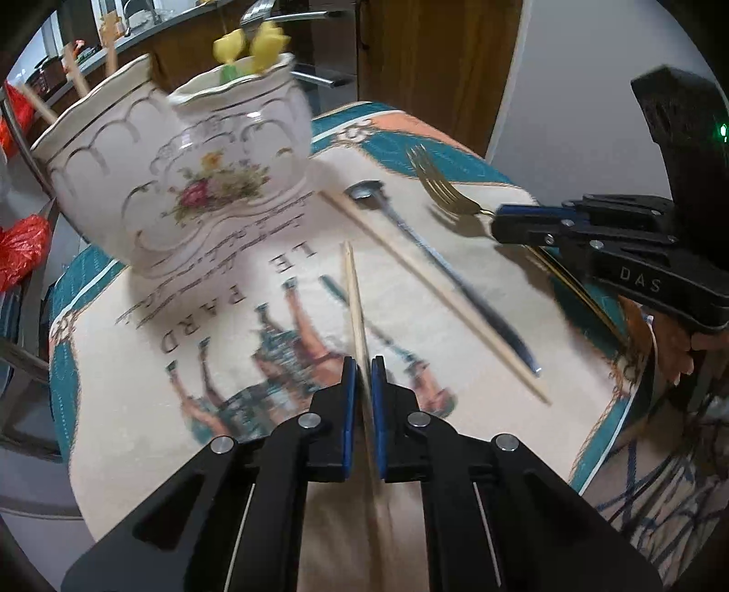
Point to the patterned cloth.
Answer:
(228, 433)

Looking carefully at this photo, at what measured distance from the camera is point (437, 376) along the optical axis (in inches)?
5.00

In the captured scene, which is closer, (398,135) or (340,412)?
(340,412)

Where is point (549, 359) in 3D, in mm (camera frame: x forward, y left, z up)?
(128, -104, -34)

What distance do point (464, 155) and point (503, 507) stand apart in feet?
0.824

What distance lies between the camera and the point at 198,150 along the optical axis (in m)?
0.117

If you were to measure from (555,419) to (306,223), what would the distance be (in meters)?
0.188

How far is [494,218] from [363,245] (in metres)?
0.081

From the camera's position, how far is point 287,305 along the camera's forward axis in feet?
0.479

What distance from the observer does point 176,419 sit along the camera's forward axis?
0.374ft

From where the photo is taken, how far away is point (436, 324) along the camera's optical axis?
0.140 meters

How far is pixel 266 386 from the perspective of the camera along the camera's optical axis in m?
0.125

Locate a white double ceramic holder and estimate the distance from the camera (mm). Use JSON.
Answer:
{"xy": [182, 160], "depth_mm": 113}

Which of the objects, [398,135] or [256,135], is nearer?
[256,135]

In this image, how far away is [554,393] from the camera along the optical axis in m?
0.118

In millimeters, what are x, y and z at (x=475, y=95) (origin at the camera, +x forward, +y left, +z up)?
(358, -196, 351)

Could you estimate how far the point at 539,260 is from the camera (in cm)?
15.9

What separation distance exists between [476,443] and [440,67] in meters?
0.560

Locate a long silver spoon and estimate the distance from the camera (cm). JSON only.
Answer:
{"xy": [474, 297], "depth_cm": 14.6}

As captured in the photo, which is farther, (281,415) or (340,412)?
(281,415)
